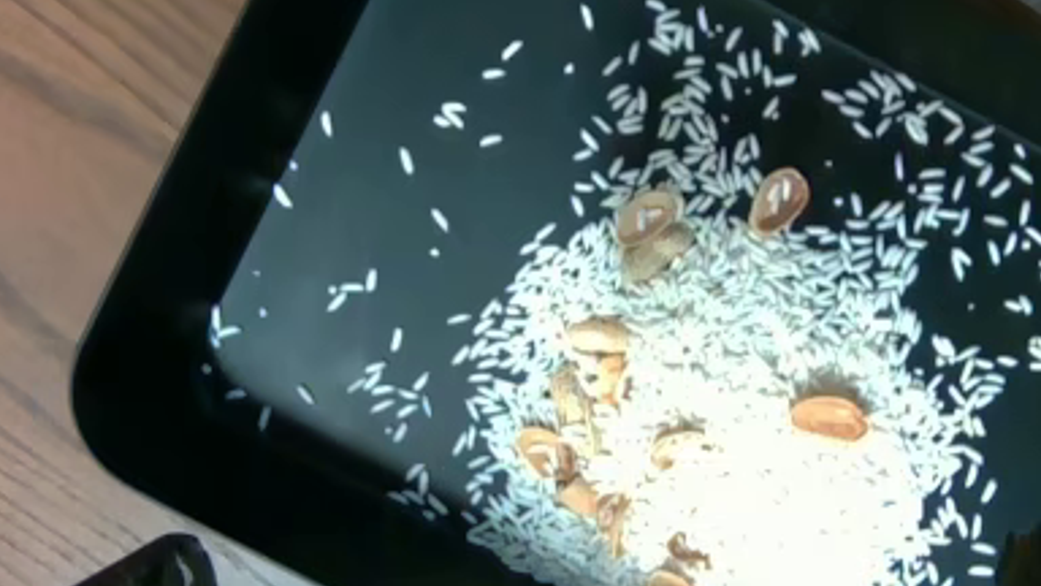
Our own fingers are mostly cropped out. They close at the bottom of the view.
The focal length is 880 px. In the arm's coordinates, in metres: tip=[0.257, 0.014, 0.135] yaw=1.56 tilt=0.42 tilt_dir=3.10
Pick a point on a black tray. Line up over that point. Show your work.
Black tray: at (280, 489)
Spot straight below the gripper: (591, 373)
Gap right in the picture ≈ -0.082 m
Gap up in the picture ≈ -0.031 m
Picture right, in the arm's axes = (cos(yaw), sin(yaw)) = (cos(1.56), sin(1.56)) = (0.011, 1.000)
Picture up, in the arm's axes = (-sin(yaw), cos(yaw)) = (-1.000, 0.011)
Move = gap right × picture right + gap up × picture up = -0.082 × (0.011, 1.000) + (-0.031) × (-1.000, 0.011) = (0.030, -0.082) m
Goal = tip + move = (0.257, 0.014) + (0.030, -0.082) = (0.287, -0.068) m
Distance to move = √(0.030² + (-0.082)²) = 0.087 m
Lined up already (within 0.02 m)? 0.087 ≥ 0.02, so no
